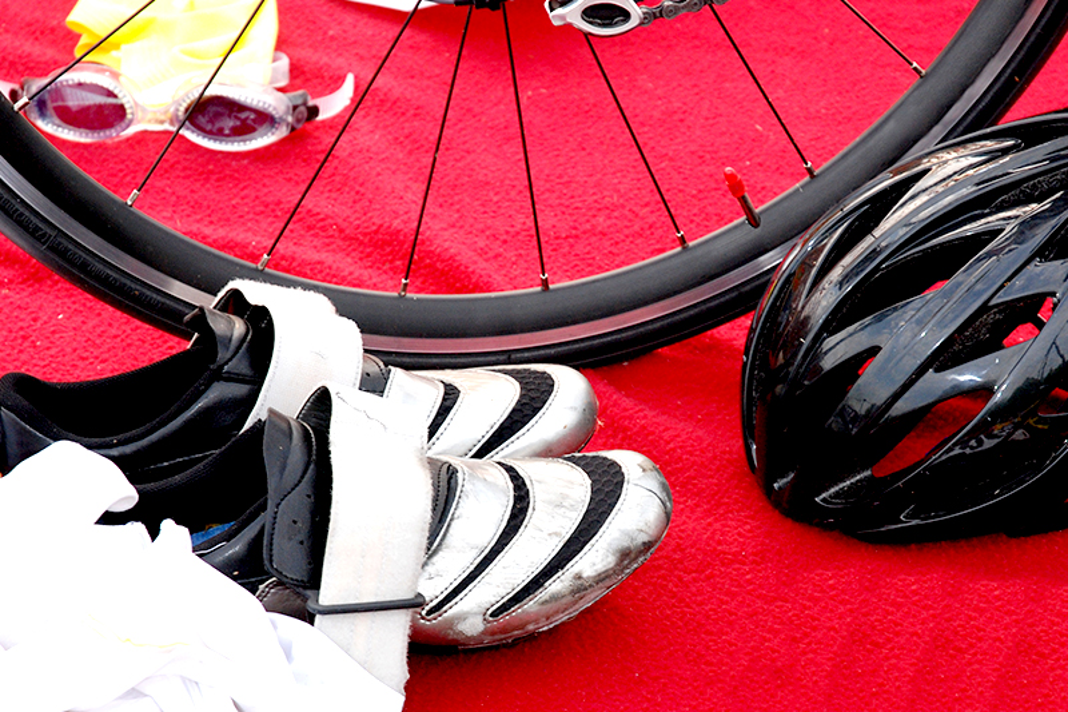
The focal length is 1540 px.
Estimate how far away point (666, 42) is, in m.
1.103
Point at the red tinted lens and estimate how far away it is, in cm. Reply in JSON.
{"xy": [230, 119], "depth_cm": 100.7}
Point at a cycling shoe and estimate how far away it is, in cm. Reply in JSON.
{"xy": [473, 522], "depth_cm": 64.9}
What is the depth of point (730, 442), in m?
0.794
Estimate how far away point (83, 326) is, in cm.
85.9
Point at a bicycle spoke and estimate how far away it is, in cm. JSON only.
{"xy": [636, 143], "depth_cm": 87.4}
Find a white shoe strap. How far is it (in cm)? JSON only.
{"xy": [374, 529], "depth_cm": 60.9}
